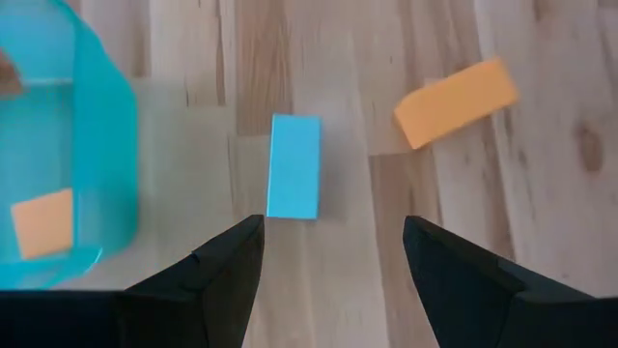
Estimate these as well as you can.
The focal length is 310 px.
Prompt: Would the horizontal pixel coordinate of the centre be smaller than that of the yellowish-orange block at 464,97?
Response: yes

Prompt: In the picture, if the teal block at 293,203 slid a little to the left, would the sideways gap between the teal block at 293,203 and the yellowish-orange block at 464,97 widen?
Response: yes

